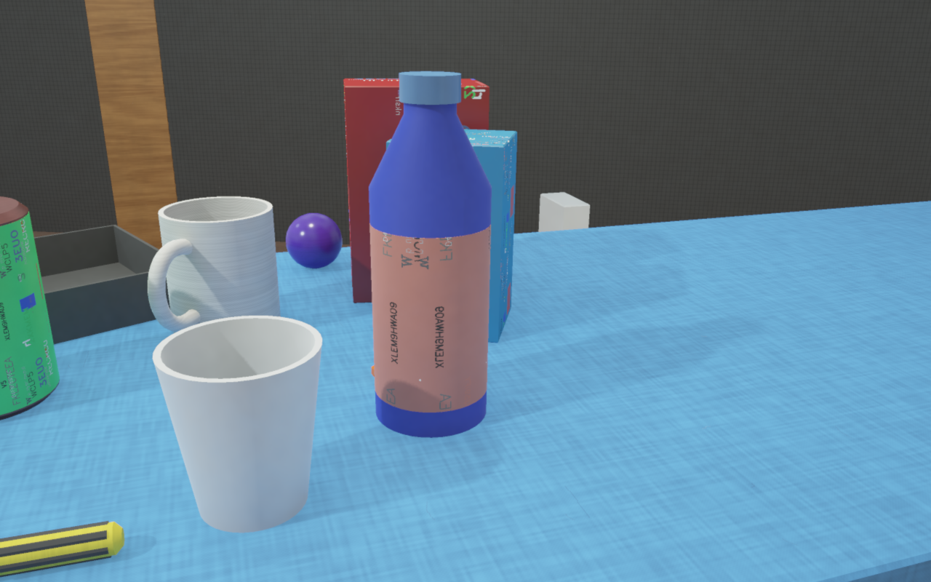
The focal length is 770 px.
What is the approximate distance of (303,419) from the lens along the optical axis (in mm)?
321

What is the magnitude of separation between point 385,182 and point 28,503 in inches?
8.56

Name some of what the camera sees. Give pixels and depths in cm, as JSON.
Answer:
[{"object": "cup", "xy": [244, 417], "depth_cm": 30.0}, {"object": "bottle", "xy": [430, 266], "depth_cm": 37.0}]

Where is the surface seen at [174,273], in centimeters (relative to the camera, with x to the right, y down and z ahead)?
(-19.0, -1.1, 49.8)

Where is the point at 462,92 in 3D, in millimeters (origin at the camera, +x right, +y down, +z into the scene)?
(-2, -141, 545)

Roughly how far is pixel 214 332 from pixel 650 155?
3616 millimetres

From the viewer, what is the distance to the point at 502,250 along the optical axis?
50.6 cm

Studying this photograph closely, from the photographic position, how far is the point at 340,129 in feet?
12.676

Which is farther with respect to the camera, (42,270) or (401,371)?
(42,270)

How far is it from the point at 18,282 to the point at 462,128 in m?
0.247

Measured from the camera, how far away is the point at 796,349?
1.690ft

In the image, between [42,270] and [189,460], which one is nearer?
[189,460]

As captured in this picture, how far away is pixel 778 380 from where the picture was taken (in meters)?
0.471

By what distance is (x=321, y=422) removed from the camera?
1.364 ft

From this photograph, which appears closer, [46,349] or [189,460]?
[189,460]

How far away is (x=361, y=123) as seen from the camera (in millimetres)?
541

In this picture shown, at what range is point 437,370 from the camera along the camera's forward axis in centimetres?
38.9

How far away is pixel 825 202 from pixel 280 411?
12.862 feet
